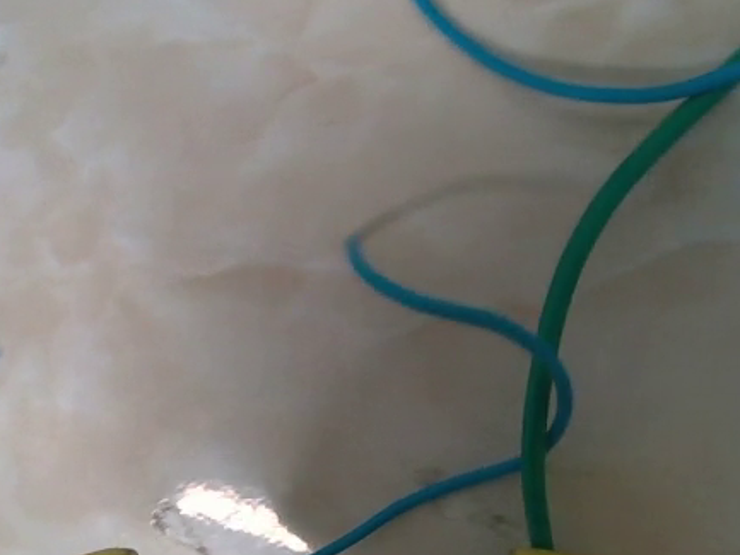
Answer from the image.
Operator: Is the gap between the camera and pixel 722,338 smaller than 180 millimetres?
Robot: yes
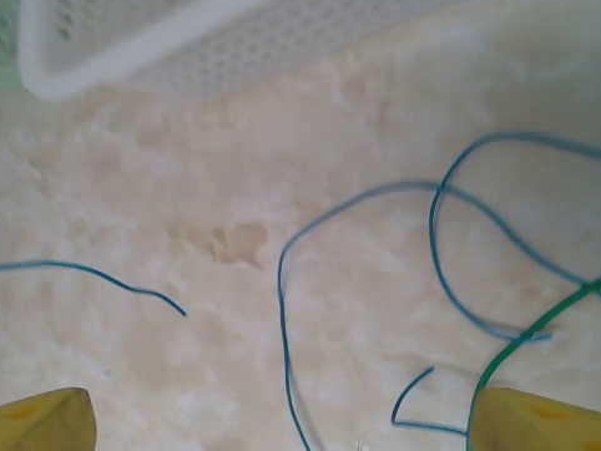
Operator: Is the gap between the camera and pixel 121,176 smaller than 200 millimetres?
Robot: no
